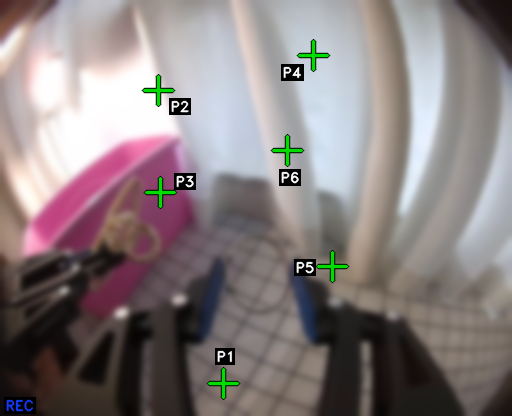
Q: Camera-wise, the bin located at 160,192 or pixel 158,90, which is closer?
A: It looks like pixel 158,90 is nearer.
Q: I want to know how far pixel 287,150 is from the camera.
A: Pixel 287,150 sits about 20.7 cm away.
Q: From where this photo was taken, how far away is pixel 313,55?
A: Approximately 17.2 cm.
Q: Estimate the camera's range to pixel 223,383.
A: 17.8 cm from the camera.
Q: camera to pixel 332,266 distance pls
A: Approximately 28.5 cm.
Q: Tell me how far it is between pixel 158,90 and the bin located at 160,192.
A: The distance is about 16.3 cm.
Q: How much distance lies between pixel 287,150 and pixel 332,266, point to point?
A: Around 18.8 cm.
